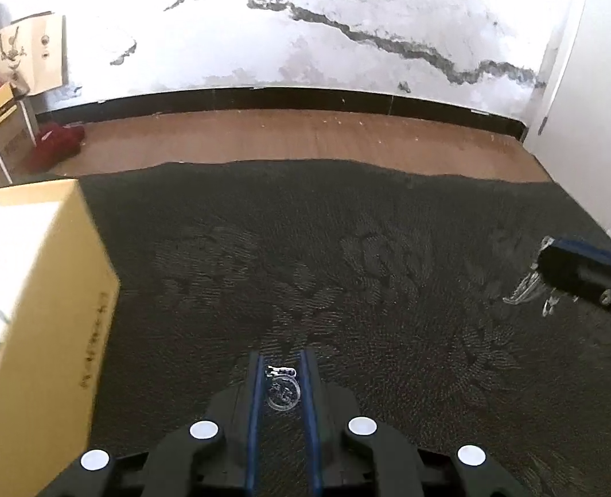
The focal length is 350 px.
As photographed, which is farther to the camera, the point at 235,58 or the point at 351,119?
the point at 351,119

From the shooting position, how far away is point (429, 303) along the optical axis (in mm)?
280

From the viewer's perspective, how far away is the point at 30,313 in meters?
0.129

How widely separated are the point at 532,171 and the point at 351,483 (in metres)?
1.783

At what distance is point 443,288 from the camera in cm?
29.3

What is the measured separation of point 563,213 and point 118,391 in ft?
1.865

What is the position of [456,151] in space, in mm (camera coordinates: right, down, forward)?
(659, -427, 1396)

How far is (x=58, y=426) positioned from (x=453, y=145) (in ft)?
5.310

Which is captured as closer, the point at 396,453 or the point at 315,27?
the point at 396,453

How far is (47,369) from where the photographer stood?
0.456 ft

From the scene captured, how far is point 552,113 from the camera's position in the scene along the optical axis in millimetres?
1329

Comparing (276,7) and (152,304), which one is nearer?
(152,304)

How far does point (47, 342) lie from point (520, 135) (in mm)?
2102

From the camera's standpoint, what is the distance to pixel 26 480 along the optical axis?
9.7cm

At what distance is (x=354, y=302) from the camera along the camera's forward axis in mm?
274

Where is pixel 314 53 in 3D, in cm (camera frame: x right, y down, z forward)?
(4.9, -80.8, 130.3)

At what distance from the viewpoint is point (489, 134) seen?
1596mm
